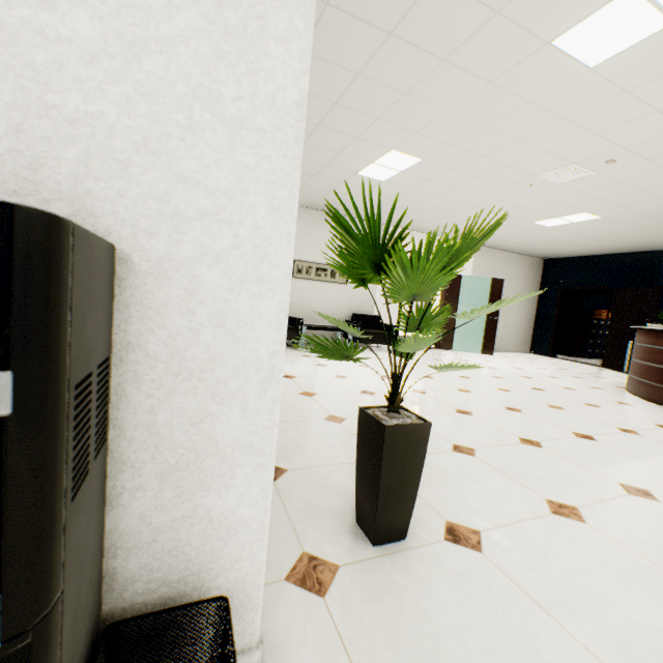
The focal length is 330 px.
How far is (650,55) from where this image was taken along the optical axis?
7.80 feet

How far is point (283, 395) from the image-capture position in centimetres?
348

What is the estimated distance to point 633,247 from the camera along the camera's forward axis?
7.83 m

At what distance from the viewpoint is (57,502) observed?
430 mm

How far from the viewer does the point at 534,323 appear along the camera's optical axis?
1061 cm

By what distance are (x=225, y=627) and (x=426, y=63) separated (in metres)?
3.58

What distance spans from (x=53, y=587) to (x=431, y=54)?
347 centimetres

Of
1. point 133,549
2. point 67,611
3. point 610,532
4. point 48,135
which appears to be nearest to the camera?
point 67,611

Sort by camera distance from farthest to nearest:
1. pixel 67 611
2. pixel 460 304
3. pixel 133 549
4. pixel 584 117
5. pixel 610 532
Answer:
pixel 460 304 > pixel 584 117 > pixel 610 532 > pixel 133 549 > pixel 67 611

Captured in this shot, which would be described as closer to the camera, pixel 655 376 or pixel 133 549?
pixel 133 549

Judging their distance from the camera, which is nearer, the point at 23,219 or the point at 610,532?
the point at 23,219

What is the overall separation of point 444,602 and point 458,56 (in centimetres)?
344

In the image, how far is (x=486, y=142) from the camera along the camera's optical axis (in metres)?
3.79

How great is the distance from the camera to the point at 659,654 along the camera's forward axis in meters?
1.08

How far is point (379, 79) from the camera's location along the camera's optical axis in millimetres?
2914

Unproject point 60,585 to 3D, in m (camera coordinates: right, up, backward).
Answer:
(-0.37, -0.35, -0.46)

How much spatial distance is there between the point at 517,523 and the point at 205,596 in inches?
61.2

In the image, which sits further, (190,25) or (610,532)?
(610,532)

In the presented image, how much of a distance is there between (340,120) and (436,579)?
13.3 feet

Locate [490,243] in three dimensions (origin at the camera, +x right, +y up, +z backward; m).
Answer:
(4.34, 2.39, -9.05)

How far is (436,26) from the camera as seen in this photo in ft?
7.60

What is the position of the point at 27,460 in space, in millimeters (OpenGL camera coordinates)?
(-352, -149, -384)

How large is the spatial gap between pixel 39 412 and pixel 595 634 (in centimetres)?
171
